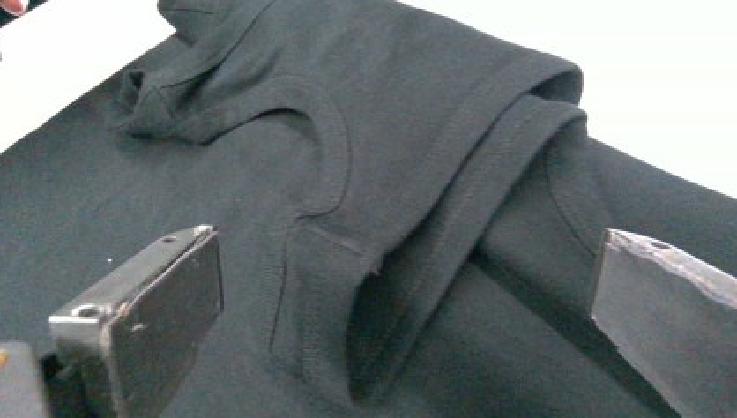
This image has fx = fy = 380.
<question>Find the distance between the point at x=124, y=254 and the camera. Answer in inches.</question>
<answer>7.6in.</answer>
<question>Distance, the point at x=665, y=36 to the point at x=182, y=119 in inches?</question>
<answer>10.5in.</answer>
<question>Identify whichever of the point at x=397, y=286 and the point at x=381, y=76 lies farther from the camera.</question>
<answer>The point at x=381, y=76.</answer>
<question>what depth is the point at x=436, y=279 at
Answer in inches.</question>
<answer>5.7in.</answer>
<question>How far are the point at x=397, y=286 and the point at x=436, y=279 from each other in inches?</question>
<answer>0.6in.</answer>
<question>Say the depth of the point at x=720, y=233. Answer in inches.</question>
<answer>5.2in.</answer>
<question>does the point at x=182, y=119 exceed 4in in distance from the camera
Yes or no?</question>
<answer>Yes.</answer>
